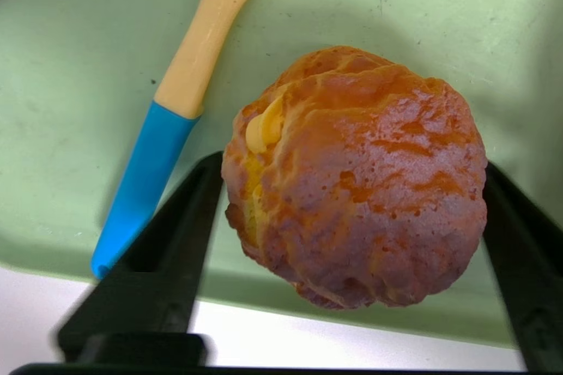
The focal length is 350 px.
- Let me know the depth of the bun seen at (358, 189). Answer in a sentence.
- It's roughly 66 millimetres from the lens.
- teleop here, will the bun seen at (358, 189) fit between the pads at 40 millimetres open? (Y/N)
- N
